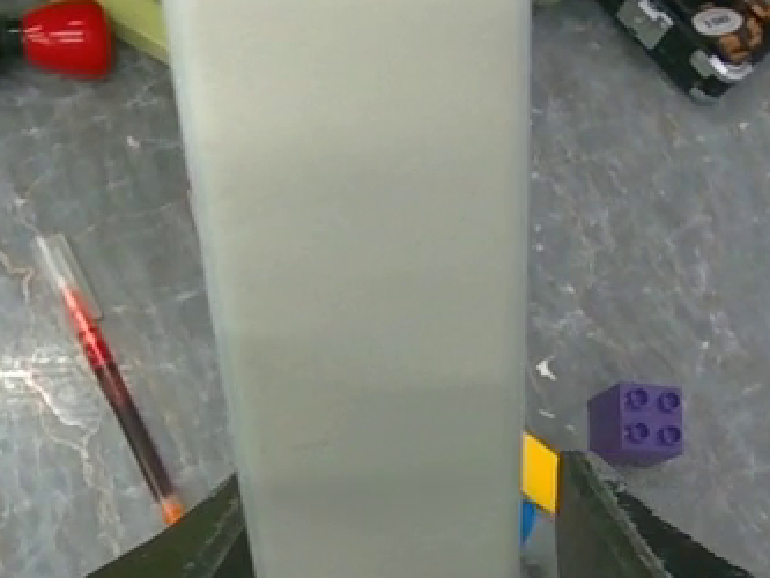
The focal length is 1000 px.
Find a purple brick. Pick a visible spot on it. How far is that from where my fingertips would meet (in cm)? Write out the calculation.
Where the fingertips would meet: at (423, 472), depth ≈ 15.0 cm
Purple brick: at (639, 408), depth ≈ 46.0 cm
Ahead = object depth − fingertip depth = 46.0 − 15.0 = 31.0 cm
Right of the fingertips ≈ 9.6 cm
Down from the fingertips ≈ 0.6 cm
Straight-line distance = √(ahead² + right² + down²) = √(31.0² + 9.6² + 0.6²) = 32.5 cm
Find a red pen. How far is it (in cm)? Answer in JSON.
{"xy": [54, 253], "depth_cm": 45.1}
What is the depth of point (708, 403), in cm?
51.5
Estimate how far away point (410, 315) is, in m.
0.073
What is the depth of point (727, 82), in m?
0.533
